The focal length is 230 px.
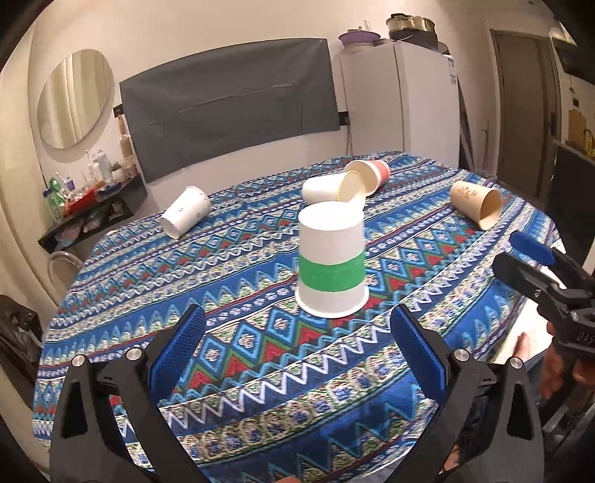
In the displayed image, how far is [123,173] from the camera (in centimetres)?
90.0

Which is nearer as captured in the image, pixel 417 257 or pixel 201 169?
pixel 417 257

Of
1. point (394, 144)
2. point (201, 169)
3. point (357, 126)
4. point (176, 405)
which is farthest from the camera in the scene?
point (357, 126)

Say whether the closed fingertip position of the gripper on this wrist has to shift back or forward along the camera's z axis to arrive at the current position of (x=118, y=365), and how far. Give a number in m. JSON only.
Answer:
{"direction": "back", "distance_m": 0.078}

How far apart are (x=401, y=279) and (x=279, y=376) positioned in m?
0.16

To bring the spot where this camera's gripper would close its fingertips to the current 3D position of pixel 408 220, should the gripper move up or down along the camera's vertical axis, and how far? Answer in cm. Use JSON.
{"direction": "up", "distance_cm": 7.0}

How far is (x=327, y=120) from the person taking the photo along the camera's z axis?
47.62 inches

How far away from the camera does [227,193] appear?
1.841 ft

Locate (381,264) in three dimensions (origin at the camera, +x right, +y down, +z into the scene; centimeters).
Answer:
(10.1, 2.6, 25.9)

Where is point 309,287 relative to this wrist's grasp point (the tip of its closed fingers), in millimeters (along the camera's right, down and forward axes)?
(11, 6, 74)

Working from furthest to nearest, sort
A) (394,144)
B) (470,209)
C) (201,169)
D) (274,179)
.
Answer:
(201,169)
(394,144)
(274,179)
(470,209)

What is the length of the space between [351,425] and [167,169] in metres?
1.26

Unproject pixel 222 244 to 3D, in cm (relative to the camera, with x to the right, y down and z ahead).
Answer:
(-11.8, 0.4, 35.2)

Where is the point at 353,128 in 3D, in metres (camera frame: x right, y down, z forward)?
(0.345, -0.689, 1.240)

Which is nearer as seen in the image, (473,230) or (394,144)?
(473,230)

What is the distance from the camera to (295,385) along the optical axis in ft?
0.51

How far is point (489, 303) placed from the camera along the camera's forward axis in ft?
0.56

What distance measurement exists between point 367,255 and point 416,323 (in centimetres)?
19.6

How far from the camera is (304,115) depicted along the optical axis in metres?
1.15

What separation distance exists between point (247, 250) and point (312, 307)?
15.2 centimetres

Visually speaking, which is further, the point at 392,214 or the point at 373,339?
the point at 392,214

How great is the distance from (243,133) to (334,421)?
1.23 metres

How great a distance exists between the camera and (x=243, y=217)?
0.43m

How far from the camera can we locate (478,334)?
0.15 meters

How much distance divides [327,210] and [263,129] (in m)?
1.11

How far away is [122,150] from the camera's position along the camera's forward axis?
0.87m

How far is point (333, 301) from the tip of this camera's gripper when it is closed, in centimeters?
7.9
